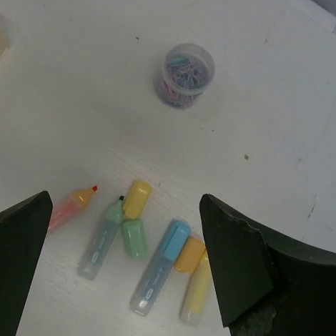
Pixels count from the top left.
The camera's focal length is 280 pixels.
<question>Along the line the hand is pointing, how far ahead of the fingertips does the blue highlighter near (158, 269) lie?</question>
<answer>3.5 centimetres.</answer>
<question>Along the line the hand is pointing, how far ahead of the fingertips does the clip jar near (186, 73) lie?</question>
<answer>19.8 centimetres.</answer>
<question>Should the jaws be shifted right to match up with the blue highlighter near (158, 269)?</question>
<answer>Yes.</answer>
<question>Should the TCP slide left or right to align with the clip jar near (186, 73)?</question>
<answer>Right.</answer>
